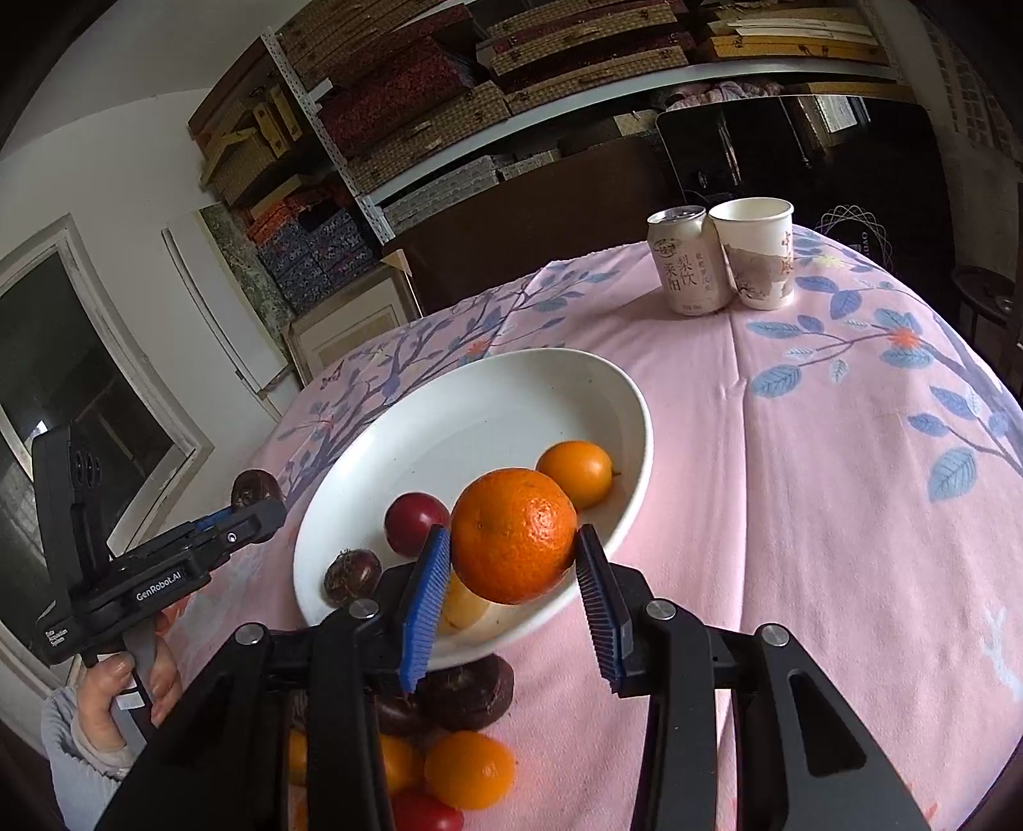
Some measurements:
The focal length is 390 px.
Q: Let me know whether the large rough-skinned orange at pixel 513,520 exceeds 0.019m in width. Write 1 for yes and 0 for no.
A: 1
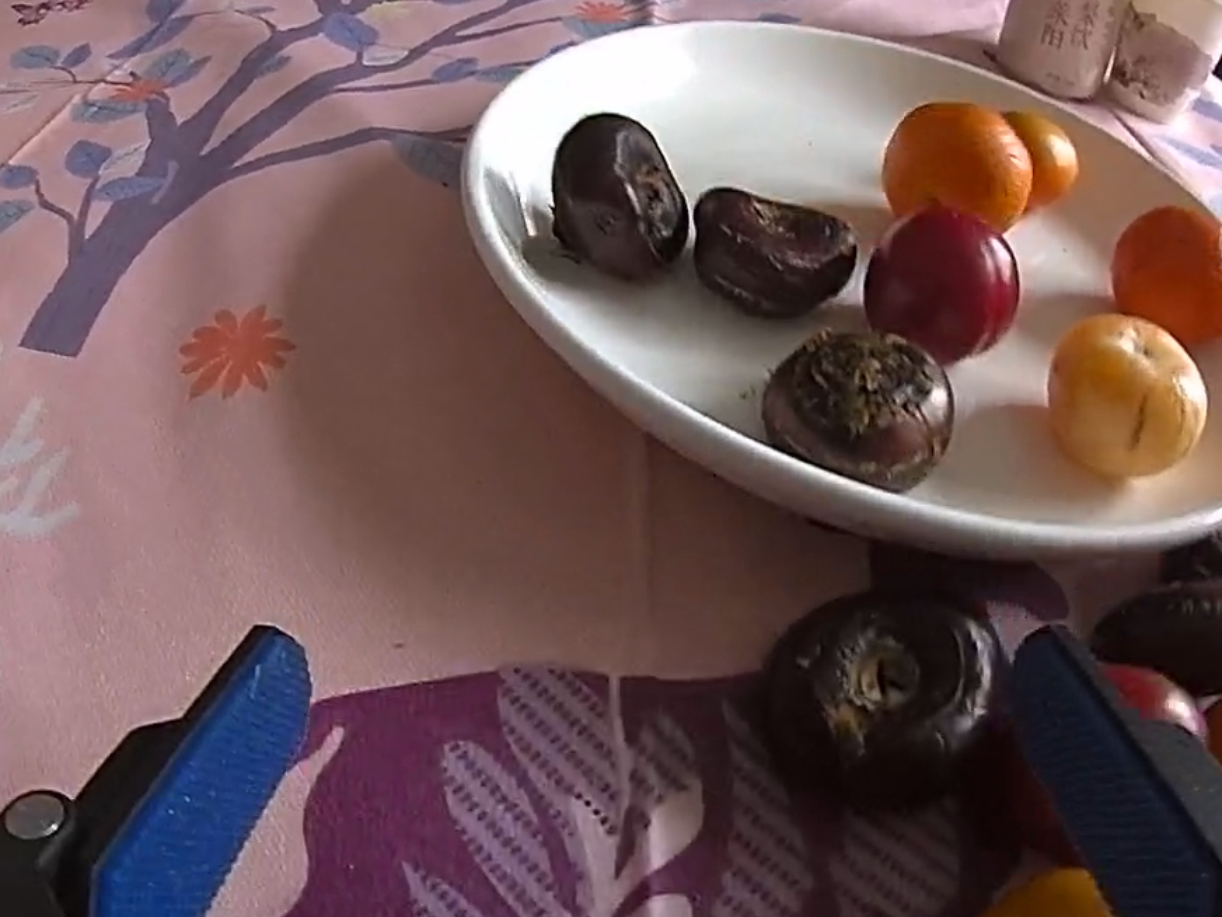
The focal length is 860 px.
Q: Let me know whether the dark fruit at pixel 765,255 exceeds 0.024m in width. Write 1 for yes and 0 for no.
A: 1
